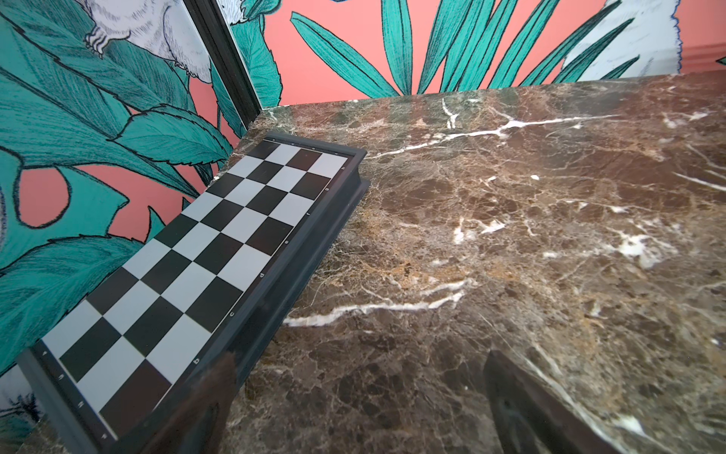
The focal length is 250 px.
Of point (x=431, y=261) and point (x=423, y=394), the lower depth value goes to point (x=423, y=394).
Of point (x=353, y=239) and point (x=138, y=331), the lower depth value goes to point (x=138, y=331).
Of point (x=83, y=345) and point (x=580, y=83), the lower depth value goes to point (x=83, y=345).
distance from point (x=423, y=394) to point (x=83, y=345) is roughly 22 centimetres
Point (x=548, y=126) appears at a camera distance of 28 centimetres.
